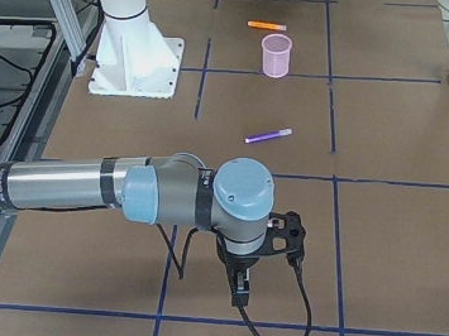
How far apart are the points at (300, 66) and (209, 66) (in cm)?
29.2
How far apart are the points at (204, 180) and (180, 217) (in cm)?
5.8
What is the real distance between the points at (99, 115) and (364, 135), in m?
0.773
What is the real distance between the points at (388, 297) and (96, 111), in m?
0.959
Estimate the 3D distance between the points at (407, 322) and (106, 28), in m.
1.131
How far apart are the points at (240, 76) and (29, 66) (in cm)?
164.3
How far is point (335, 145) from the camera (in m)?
1.309
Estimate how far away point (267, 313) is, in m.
1.029
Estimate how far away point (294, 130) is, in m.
1.334
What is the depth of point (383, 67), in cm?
150.1
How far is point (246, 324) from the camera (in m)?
1.016
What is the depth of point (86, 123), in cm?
135.4
